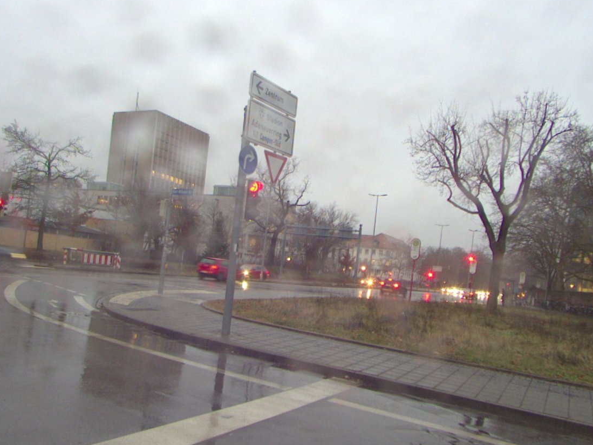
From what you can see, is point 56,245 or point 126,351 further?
point 56,245

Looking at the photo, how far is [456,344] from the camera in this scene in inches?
484

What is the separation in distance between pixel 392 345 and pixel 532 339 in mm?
4710

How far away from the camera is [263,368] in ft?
27.6

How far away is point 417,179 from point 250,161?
631 inches

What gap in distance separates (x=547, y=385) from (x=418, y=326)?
425 cm

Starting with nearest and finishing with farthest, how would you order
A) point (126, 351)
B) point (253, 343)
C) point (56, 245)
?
1. point (126, 351)
2. point (253, 343)
3. point (56, 245)

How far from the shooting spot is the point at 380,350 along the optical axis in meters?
11.2

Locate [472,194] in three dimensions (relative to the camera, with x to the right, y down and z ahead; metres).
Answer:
(8.27, -1.23, 26.40)

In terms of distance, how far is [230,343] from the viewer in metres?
10.1

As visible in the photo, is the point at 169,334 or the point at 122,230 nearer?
the point at 169,334

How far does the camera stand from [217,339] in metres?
10.2

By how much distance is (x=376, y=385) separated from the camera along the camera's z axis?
27.8 ft

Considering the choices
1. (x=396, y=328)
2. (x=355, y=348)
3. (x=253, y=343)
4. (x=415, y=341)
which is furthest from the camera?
(x=396, y=328)

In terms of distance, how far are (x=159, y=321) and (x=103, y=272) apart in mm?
20020

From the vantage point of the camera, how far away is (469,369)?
10312 millimetres

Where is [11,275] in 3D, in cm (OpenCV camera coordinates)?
(-1011, 177, 1797)

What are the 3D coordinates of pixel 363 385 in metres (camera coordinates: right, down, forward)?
(1.05, 2.49, 8.39)

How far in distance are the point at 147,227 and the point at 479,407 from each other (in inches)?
2808

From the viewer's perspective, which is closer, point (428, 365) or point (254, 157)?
point (428, 365)

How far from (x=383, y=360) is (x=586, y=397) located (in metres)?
3.28

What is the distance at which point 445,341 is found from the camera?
12.6 metres

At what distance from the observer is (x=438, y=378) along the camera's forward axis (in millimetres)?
8968
